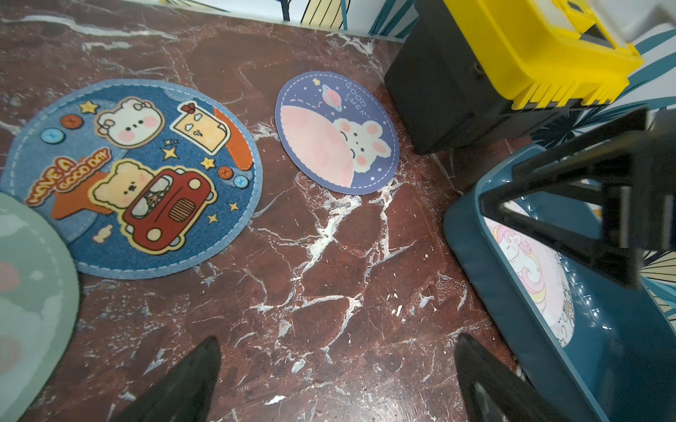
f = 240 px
- Suppose a grasp at the current spot misses the red car. Seen from the camera, which side of the red car did the empty grasp land on, right or left?
= right
- Measured horizontally, which side edge of the photo is a longer distance from the red car: left or right?
= right
- Ignoring the half of the frame that the bear-car coaster at (135,166) is in, which half remains to look at, left or right?
= right
